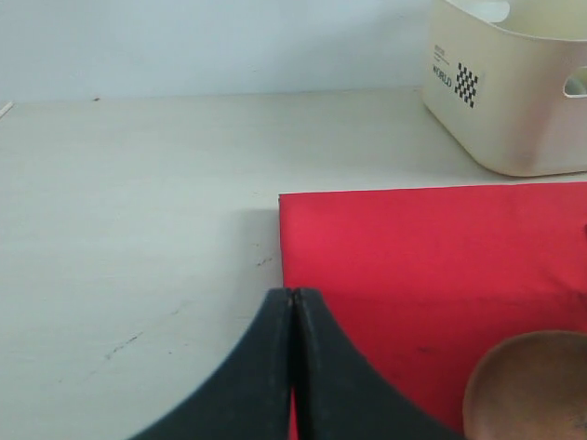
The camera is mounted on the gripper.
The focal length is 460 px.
Please compare the spot at pixel (137, 68) and the spot at pixel (120, 215) and say which is nearer to the camera. -> spot at pixel (120, 215)
Please compare the spot at pixel (158, 407) and the table near (136, 183) and say which is nearer to the camera. -> spot at pixel (158, 407)
Please compare the spot at pixel (147, 21) and the spot at pixel (393, 297) and say which is nearer to the camera. -> spot at pixel (393, 297)
Please compare the spot at pixel (32, 317) and the spot at pixel (229, 237) and say which is nearer to the camera. -> spot at pixel (32, 317)
Report the point-to-point distance between the table near (136, 183) and the spot at pixel (120, 215). [cm] Leave out the unit. -> 5.4
Between the spot at pixel (147, 21) and the spot at pixel (137, 68), what's the distance? [cm] Leave out the unit. -> 6.6
how far between the spot at pixel (229, 237) and the spot at pixel (32, 317)
[cm] Leave out the unit. -> 15.8
